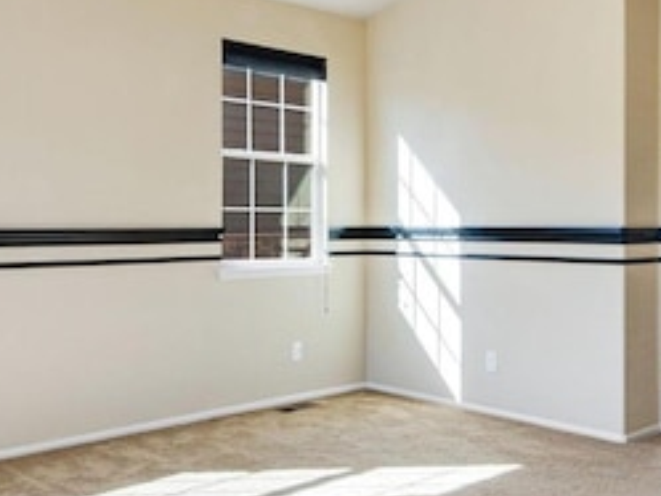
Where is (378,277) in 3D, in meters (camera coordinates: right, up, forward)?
(0.35, -0.20, 6.04)

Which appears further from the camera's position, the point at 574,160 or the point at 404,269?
the point at 404,269

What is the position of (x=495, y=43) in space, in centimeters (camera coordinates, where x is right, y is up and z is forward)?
(100, 123, 520)

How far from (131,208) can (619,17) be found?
2832mm

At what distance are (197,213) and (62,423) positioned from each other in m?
1.36

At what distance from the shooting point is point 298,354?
5758 mm

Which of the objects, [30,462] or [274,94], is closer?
[30,462]

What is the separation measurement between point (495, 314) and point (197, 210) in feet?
6.09

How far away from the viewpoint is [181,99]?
5.15 metres

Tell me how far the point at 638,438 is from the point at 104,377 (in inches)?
113

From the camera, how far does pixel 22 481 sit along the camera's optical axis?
415 centimetres

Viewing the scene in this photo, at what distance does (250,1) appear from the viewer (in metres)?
5.44

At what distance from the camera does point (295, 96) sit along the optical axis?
5850 millimetres

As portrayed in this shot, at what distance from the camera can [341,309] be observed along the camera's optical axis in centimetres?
602

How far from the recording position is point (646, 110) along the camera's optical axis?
4671 millimetres

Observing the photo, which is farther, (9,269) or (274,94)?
(274,94)

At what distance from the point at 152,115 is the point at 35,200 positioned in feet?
2.66

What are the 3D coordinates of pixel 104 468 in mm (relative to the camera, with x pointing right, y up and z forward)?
(-1044, -1037, 4337)

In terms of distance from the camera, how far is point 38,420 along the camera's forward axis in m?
4.65

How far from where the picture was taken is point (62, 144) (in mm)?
4679

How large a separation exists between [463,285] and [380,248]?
31.0 inches
